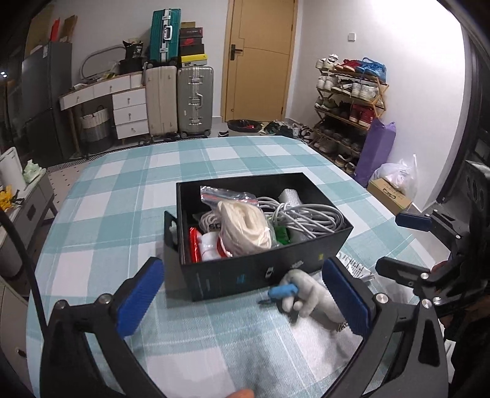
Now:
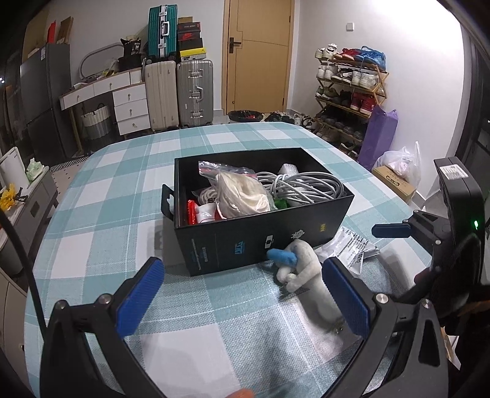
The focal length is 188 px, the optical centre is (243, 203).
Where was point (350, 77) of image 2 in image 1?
[350, 89]
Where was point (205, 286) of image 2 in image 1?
[207, 312]
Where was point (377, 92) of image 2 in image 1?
[376, 104]
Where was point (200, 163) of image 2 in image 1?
[201, 188]
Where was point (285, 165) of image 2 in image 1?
[286, 191]
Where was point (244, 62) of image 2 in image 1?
[245, 70]
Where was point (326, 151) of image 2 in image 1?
[326, 168]
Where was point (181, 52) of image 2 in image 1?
[182, 57]
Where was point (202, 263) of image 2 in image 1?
[205, 291]
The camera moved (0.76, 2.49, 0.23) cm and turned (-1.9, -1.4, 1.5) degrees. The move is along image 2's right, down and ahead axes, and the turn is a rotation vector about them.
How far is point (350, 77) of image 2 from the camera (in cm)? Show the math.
Same point in image 1: (350, 89)
Lens distortion: too large to triangulate
Estimated depth ≈ 106.9 cm
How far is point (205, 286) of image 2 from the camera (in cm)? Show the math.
Same point in image 1: (207, 312)
Lens distortion: too large to triangulate
Estimated depth ≈ 17.1 cm
